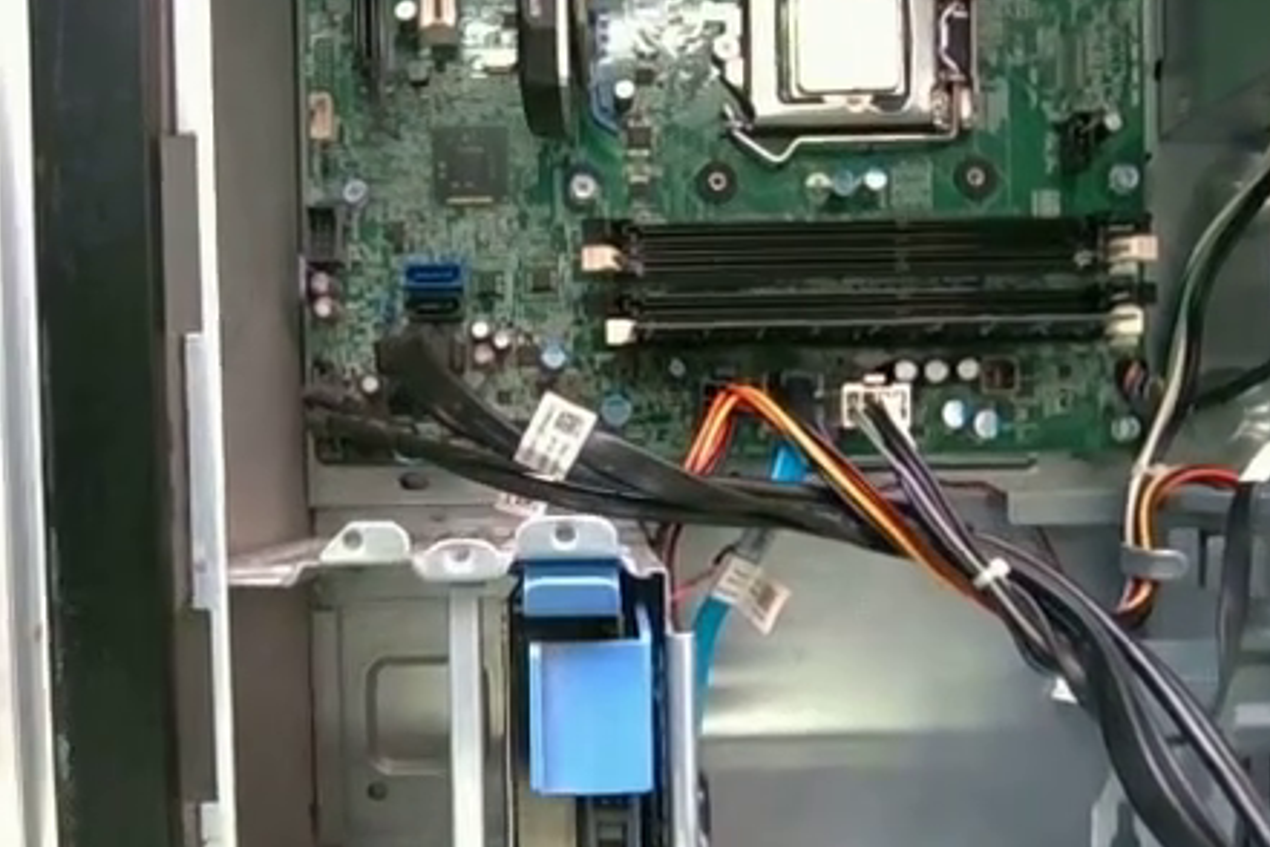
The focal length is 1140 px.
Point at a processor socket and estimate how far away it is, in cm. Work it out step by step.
Position in the image: (853, 56)
Endpoints: (722, 68), (972, 52)
Size in pixels = sqrt((972 - 722)^2 + (68 - 52)^2) = 251 px
Actual size: about 7.2 cm
Distance from the camera = focal length * actual size / size in pixels = 1140 * 7.2 / 251 = 32.7 cm
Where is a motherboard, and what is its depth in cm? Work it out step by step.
Position in the image: (695, 102)
Endpoints: (306, 136), (1144, 136)
Size in pixels = 1144 - 306 = 838 px
Actual size: about 24.2 cm
Distance from the camera = focal length * actual size / size in pixels = 1140 * 24.2 / 838 = 32.9 cm
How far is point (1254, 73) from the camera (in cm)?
29.1
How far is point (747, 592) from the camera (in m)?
0.300
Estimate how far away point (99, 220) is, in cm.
17.5
